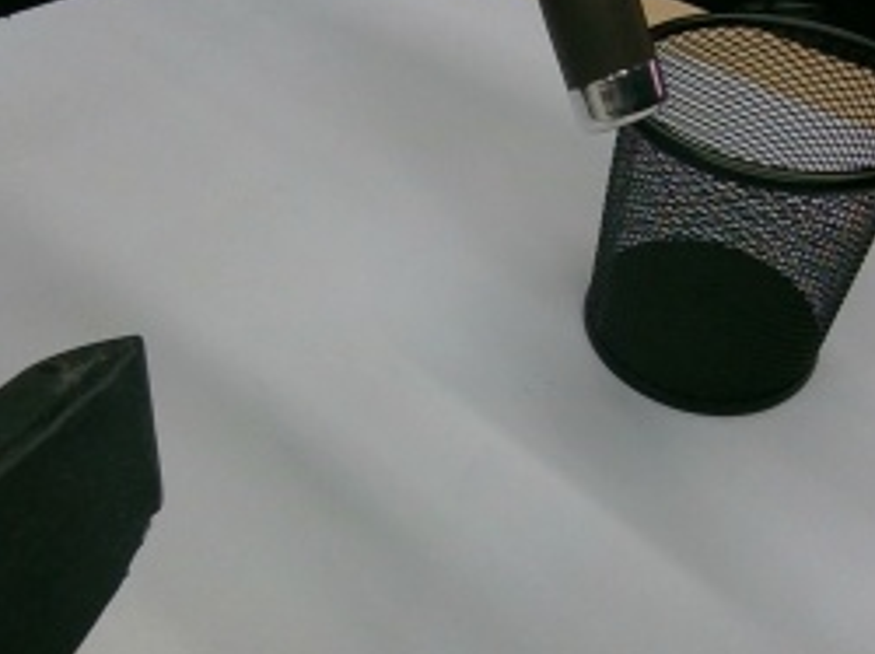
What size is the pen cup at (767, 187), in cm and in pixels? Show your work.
True size: about 12.6 cm
Edges: (693, 412), (822, 24)
Size in pixels = sqrt((822 - 693)^2 + (412 - 24)^2) = 409 px
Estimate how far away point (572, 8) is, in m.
0.147
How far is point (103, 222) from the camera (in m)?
0.319
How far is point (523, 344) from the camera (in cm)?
27.3
